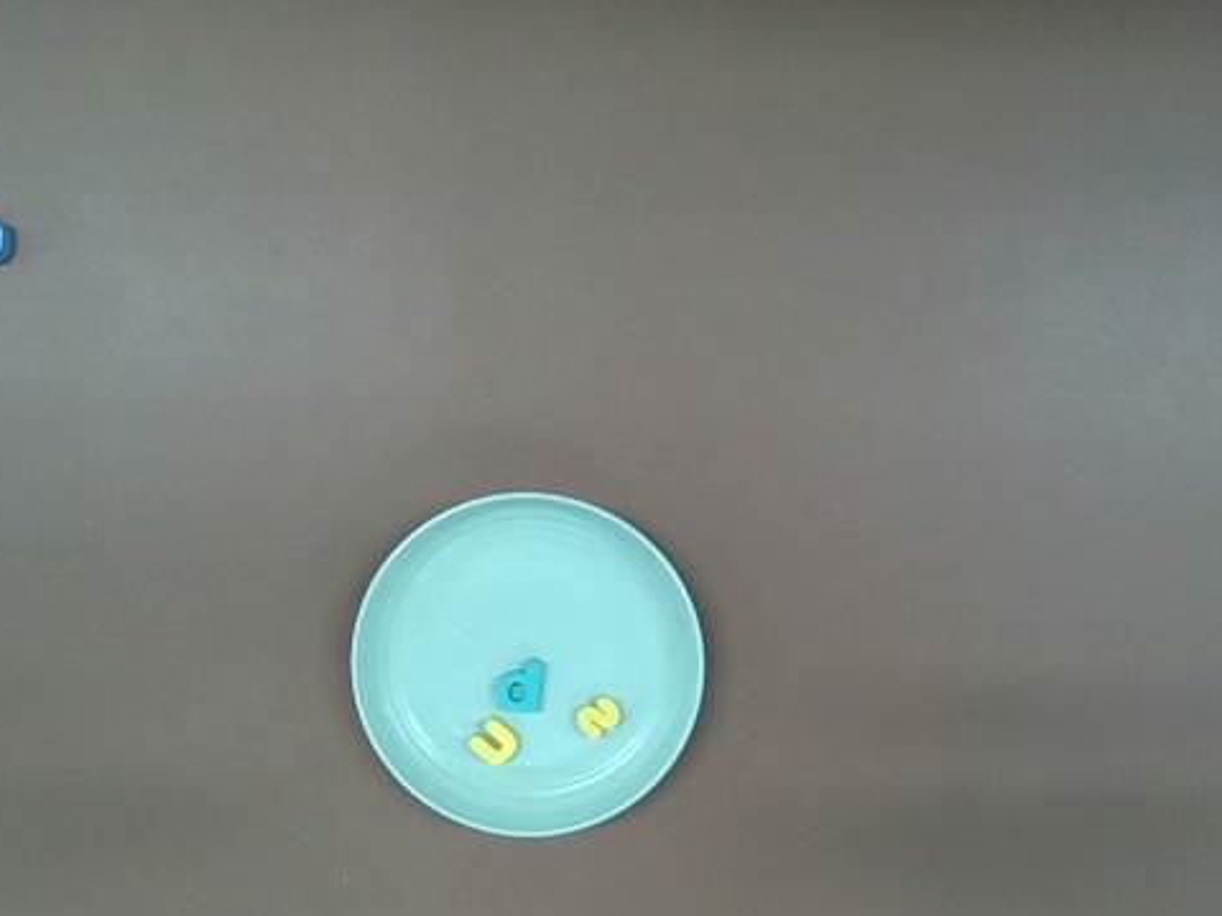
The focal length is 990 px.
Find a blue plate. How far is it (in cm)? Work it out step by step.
Position in the image: (526, 613)
Edge pixels: (353, 664), (702, 664)
Size in pixels = 702 - 353 = 349 px
Real size ~ 19.7 cm
Distance from the camera = focal length * real size / size in pixels = 990 * 19.7 / 349 = 55.9 cm
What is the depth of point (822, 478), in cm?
56.4
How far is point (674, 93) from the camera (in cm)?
53.1
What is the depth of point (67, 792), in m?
0.593
